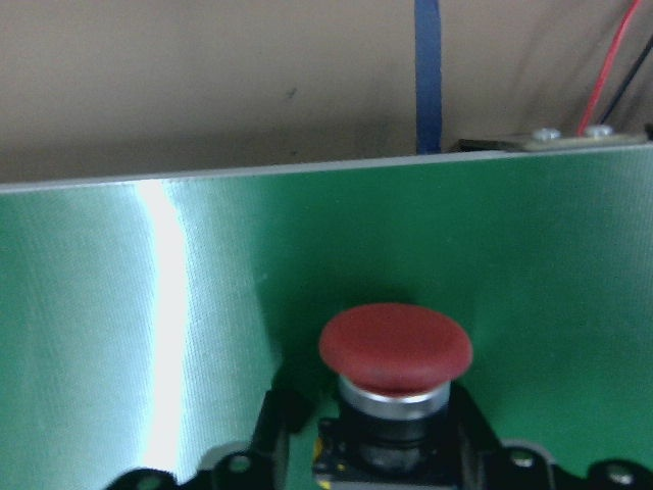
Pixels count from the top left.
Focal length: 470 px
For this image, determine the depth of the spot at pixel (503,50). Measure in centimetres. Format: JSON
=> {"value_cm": 18.9}
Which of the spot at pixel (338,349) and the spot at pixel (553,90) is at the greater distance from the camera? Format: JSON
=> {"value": "spot at pixel (553,90)"}
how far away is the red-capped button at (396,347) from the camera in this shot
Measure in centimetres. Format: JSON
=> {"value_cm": 11.8}
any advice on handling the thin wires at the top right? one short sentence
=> Keep the gripper clear of them so they don't snag or get pulled loose.
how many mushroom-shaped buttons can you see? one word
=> One
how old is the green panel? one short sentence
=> I can't tell its age from a photo.
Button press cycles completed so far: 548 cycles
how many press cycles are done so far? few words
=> 548 cycles
